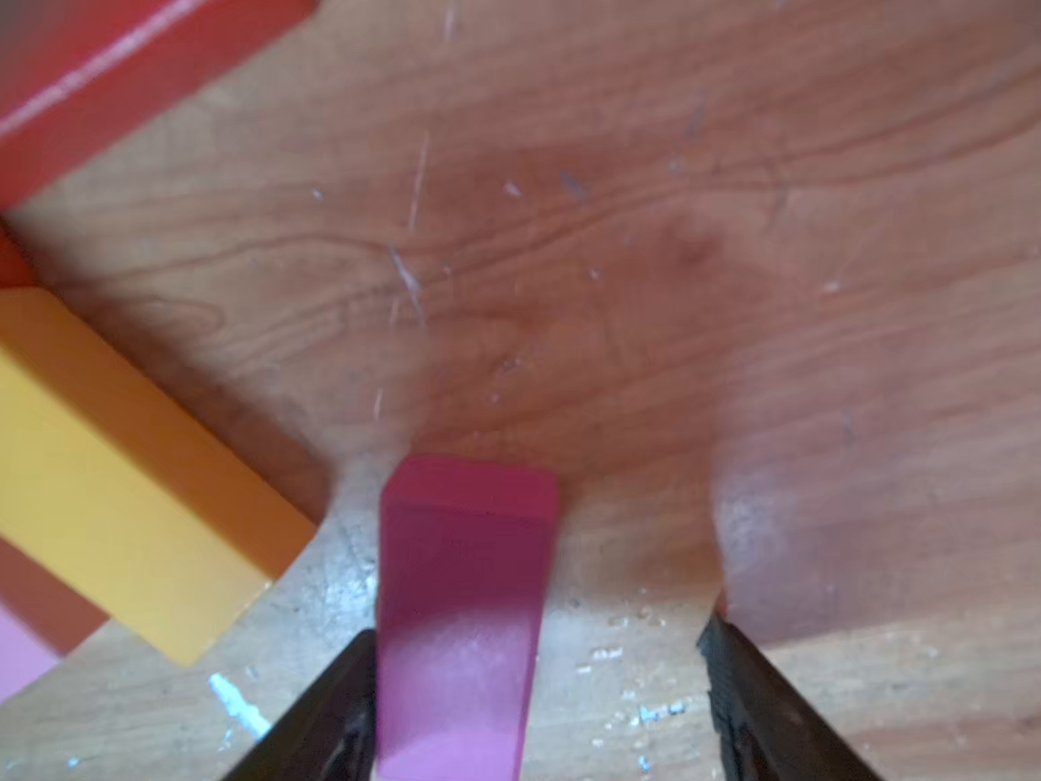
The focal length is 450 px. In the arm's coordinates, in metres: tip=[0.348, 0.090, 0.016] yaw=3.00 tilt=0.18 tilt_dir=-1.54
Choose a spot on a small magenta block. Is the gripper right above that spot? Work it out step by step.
Small magenta block: at (462, 615)
Where the gripper would land: (550, 635)
Gap right in the image ≈ -0.016 m
Gap up in the image ≈ 0.018 m
Image right, in the arm's axes = (cos(yaw), sin(yaw)) = (cos(3.00), sin(3.00)) = (-0.990, 0.141)
Image up, in the arm's axes = (-sin(yaw), cos(yaw)) = (-0.141, -0.990)
Move = gap right · image right + gap up · image up = -0.016 · (-0.990, 0.141) + 0.018 · (-0.141, -0.990) = (0.013, -0.020) m
Target = tip + move = (0.348, 0.090) + (0.013, -0.020) = (0.361, 0.070) m
Distance to move = √(0.013² + (-0.020)²) = 0.024 m
Lined up (within 0.02 m)? 0.024 ≥ 0.02, so no
